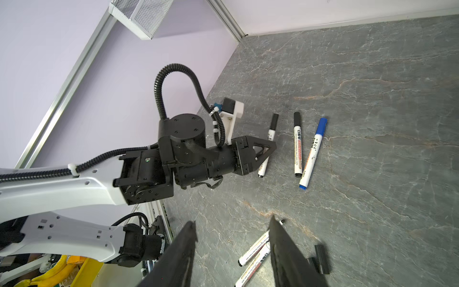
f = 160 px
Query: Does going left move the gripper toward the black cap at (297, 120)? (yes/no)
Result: No.
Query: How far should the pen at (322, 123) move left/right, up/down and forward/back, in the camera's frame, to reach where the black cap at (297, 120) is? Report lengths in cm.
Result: left 3.5; up 0.9; forward 3.9
